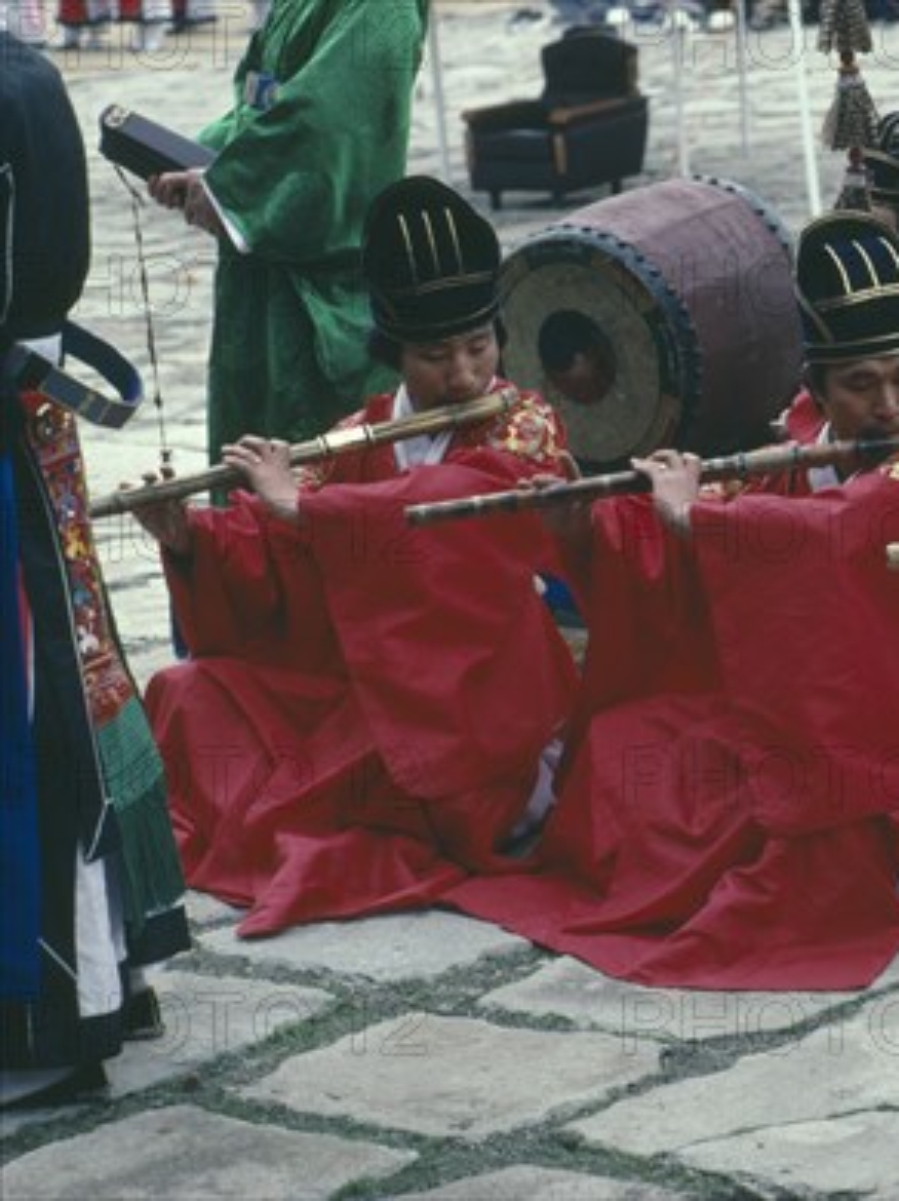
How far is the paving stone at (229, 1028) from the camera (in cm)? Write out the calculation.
Edge pixels: (108, 1095), (333, 996)
True span ≈ 42.9 cm
Span in the image = √((333 - 108)² + (1095 - 996)²) = 246 px
Focal length ≈ 6340 px
Distance from the camera = focal length · true span / span in the image = 6340 · 42.9 / 246 = 1105.6 cm
